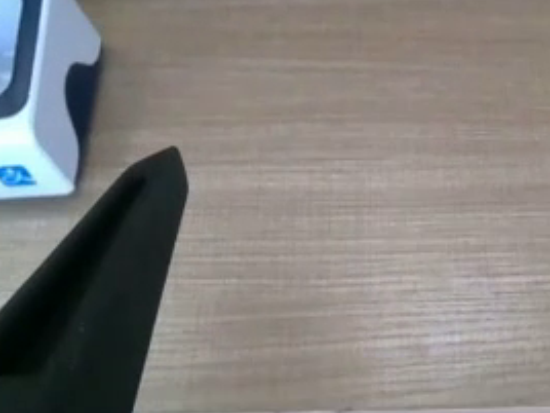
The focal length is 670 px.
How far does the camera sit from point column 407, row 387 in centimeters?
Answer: Approximately 30.9 centimeters.
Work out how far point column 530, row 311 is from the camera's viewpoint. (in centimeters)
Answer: Approximately 31.4 centimeters.
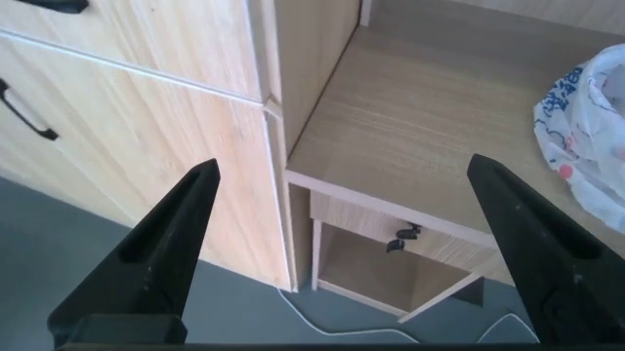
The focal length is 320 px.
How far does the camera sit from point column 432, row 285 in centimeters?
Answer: Approximately 68.9 centimeters.
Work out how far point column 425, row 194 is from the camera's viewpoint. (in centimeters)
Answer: Approximately 35.9 centimeters.
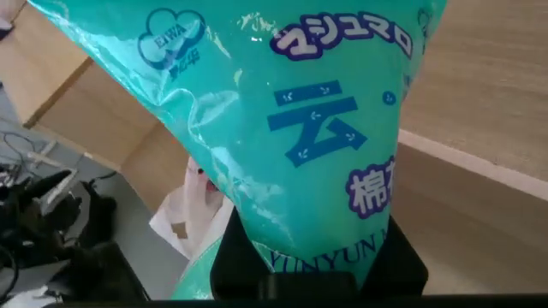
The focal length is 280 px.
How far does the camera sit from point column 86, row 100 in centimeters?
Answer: Approximately 68.4 centimeters.
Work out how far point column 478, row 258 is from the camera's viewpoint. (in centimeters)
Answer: Approximately 39.1 centimeters.
